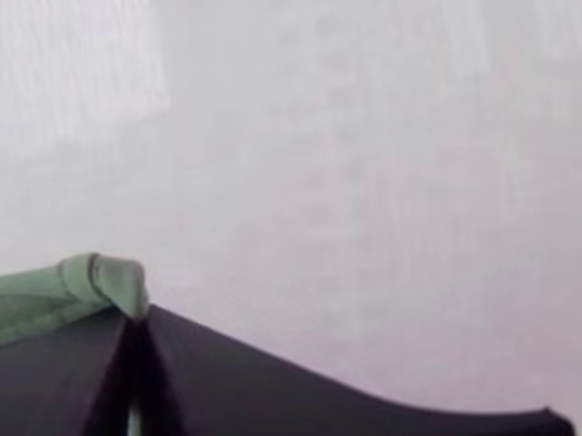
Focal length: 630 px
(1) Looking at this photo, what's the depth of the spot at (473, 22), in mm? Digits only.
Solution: 268
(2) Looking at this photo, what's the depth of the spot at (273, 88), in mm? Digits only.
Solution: 261
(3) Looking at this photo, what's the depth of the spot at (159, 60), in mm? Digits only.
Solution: 253
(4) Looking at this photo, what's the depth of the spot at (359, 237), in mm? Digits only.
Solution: 276
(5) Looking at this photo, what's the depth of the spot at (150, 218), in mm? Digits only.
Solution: 264
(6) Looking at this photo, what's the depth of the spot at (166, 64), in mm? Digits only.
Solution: 254
